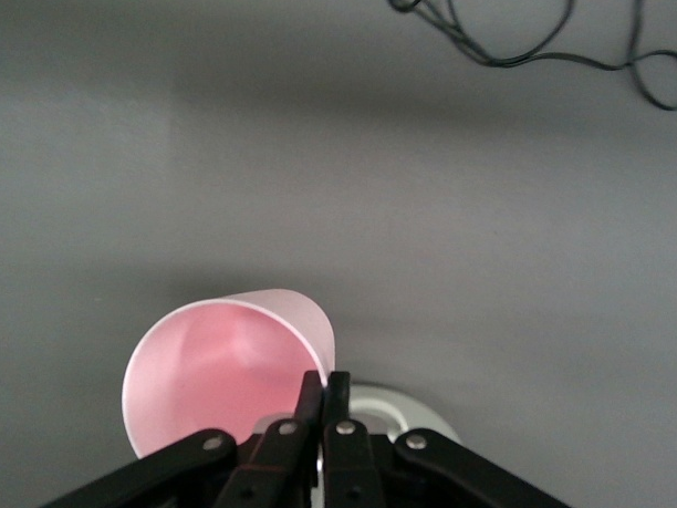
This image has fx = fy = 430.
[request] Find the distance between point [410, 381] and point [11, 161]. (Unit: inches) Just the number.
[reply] 18.6
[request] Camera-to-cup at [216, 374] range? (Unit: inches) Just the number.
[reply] 8.7
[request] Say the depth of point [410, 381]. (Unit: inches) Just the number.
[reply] 18.2
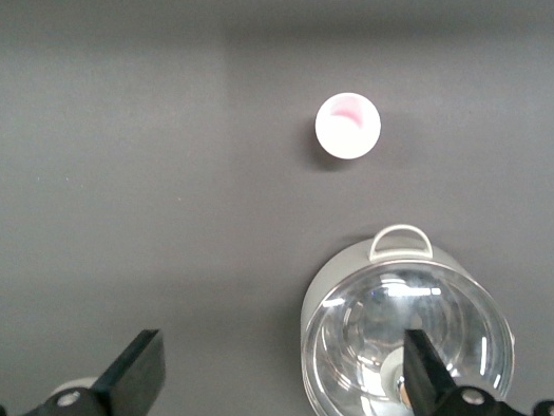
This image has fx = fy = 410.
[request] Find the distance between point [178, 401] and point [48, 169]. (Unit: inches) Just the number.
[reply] 15.4
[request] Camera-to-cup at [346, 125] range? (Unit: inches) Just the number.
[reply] 21.5
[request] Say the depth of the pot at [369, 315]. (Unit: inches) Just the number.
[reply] 23.0
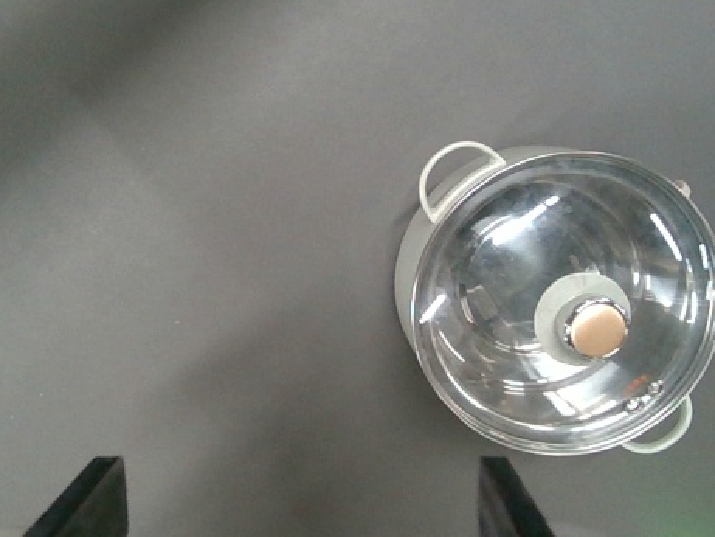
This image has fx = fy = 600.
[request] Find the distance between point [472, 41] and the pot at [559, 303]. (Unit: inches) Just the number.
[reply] 10.6
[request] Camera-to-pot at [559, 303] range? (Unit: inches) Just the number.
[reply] 17.1
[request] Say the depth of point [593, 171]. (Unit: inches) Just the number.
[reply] 18.7
